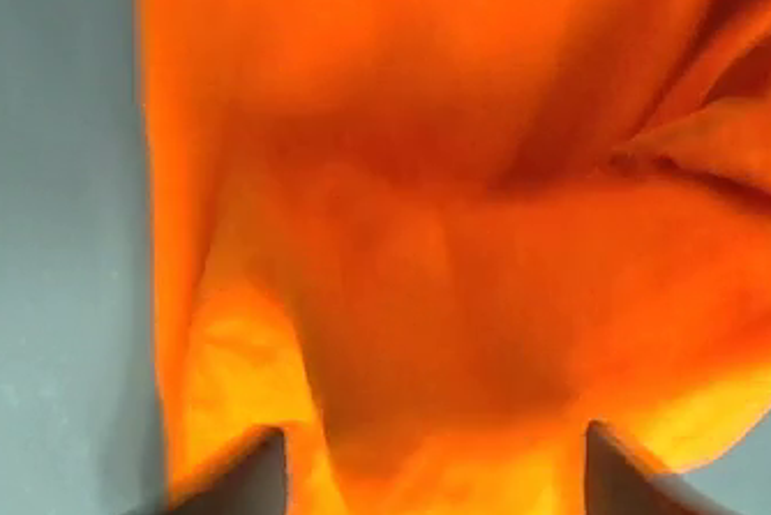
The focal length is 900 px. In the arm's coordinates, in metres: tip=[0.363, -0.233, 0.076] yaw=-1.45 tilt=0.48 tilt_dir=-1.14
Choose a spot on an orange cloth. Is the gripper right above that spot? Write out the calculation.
Orange cloth: at (539, 128)
Going straight down, the gripper lands at: (419, 426)
Offset right in the picture ≈ 0.044 m
Offset up in the picture ≈ 0.026 m
Picture right, in the arm's axes = (cos(yaw), sin(yaw)) = (cos(-1.45), sin(-1.45)) = (0.121, -0.993)
Picture up, in the arm's axes = (-sin(yaw), cos(yaw)) = (0.993, 0.121)
Move = offset right × picture right + offset up × picture up = 0.044 × (0.121, -0.993) + 0.026 × (0.993, 0.121) = (0.031, -0.041) m
New position = tip + move = (0.363, -0.233) + (0.031, -0.041) = (0.394, -0.274) m
Distance to move = √(0.031² + (-0.041)²) = 0.051 m
Lined up (within 0.02 m)? 0.051 ≥ 0.02, so no
